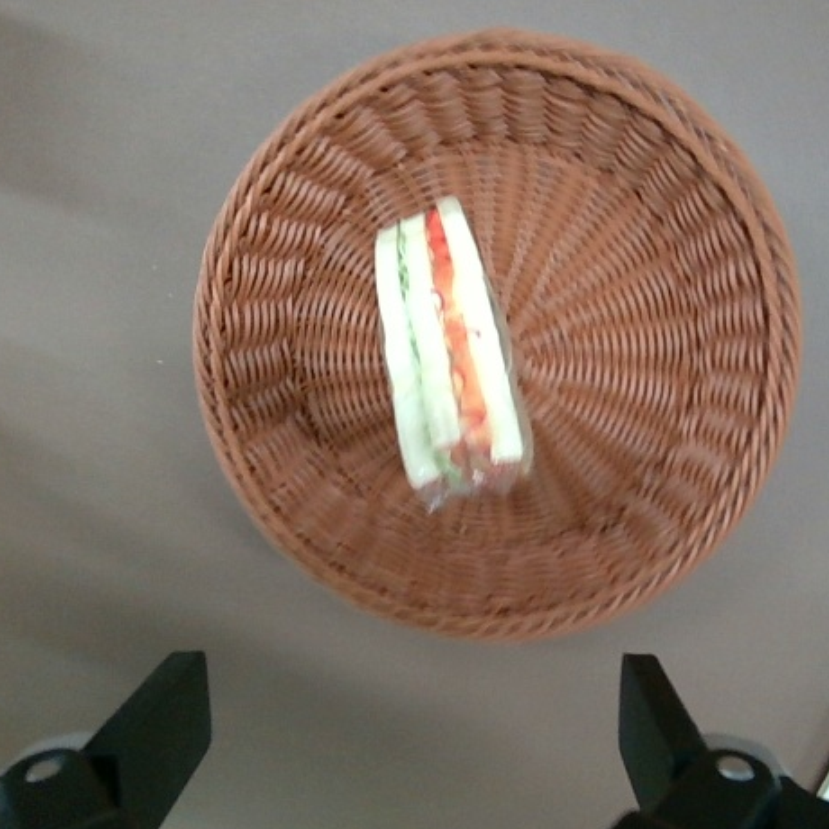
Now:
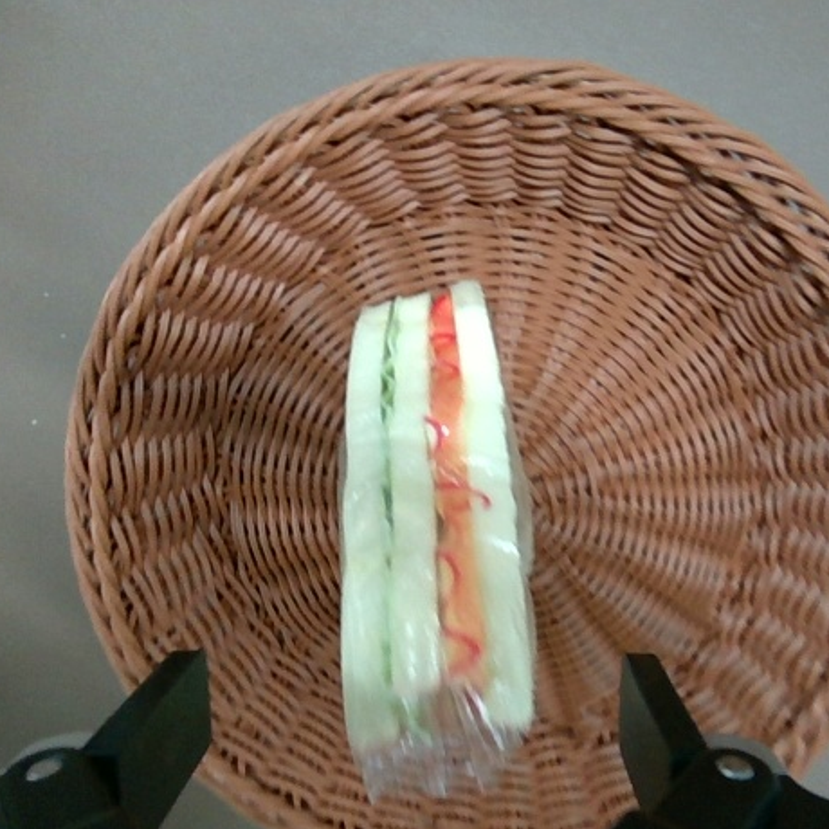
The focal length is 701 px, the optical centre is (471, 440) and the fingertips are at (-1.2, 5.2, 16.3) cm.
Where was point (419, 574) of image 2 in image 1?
[440, 382]
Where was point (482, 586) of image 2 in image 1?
[480, 380]
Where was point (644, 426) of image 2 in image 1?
[594, 284]
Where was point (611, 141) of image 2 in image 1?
[532, 80]
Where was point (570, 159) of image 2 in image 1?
[506, 98]
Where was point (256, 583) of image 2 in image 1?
[335, 451]
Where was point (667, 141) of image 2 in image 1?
[569, 73]
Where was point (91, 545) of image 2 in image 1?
[220, 425]
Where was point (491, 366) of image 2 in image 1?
[473, 253]
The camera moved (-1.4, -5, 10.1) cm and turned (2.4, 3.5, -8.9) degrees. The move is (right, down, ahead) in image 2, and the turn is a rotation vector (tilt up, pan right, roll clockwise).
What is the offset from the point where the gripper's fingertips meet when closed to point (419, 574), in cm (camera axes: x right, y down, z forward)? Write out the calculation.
Same point in image 1: (440, 382)
Lens distortion: small
Without the rotation = (440, 382) rotated by (-2.4, -3.5, 8.9) degrees = (404, 404)
Shift in y = 404 − 574 = -170 px
Pixels from centre = 404 − 440 = -36 px
Depth = (focal length × move down − pixels from centre × move ahead) / shift = (701 × (-5) − (-36) × 10.1) / (-170) = (-3505 − (-363.6)) / (-170) = -3141.4 / (-170) = 18.5 cm
Right of the camera = (x − centre x) × depth / focal length = (419 − 471) × 18.5 / 701 = -1.4 cm
Down from the camera = (y − centre y) × depth / focal length = (574 − 440) × 18.5 / 701 = 3.5 cm
Offset = (right, down, depth) − fingertips = (-1.4, 3.5, 18.5) − (-1.2, 5.2, 16.3) = (-0.2, -1.7, 2.2) cm
Between the fingers? no
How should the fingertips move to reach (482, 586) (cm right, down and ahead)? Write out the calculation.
Same point in image 1: (480, 380)
Lens distortion: small
Without the rotation = (480, 380) rotated by (-2.4, -3.5, 8.9) degrees = (444, 408)
Shift in y = 408 − 586 = -178 px
Pixels from centre = 408 − 440 = -32 px
Depth = (focal length × move down − pixels from centre × move ahead) / shift = (701 × (-5) − (-32) × 10.1) / (-178) = (-3505 − (-323.2)) / (-178) = -3181.8 / (-178) = 17.9 cm
Right of the camera = (x − centre x) × depth / focal length = (482 − 471) × 17.9 / 701 = 0.3 cm
Down from the camera = (y − centre y) × depth / focal length = (586 − 440) × 17.9 / 701 = 3.7 cm
Offset = (right, down, depth) − fingertips = (0.3, 3.7, 17.9) − (-1.2, 5.2, 16.3) = (1.5, -1.5, 1.6) cm
Between the fingers? no
